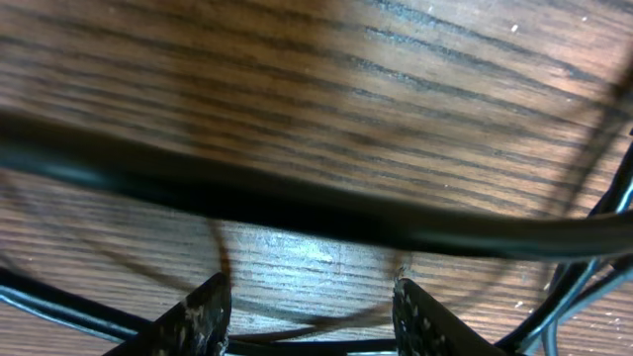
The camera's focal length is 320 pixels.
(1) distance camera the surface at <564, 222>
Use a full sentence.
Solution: The surface at <564, 222> is at a depth of 8.8 centimeters.
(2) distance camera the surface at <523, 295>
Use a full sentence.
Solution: The surface at <523, 295> is at a depth of 10.8 centimeters.
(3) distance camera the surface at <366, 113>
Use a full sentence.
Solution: The surface at <366, 113> is at a depth of 7.4 centimeters.
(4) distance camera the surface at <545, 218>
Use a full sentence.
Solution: The surface at <545, 218> is at a depth of 9.2 centimeters.
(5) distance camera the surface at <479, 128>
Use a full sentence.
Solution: The surface at <479, 128> is at a depth of 7.7 centimeters.
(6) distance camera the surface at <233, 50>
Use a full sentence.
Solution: The surface at <233, 50> is at a depth of 6.6 centimeters.
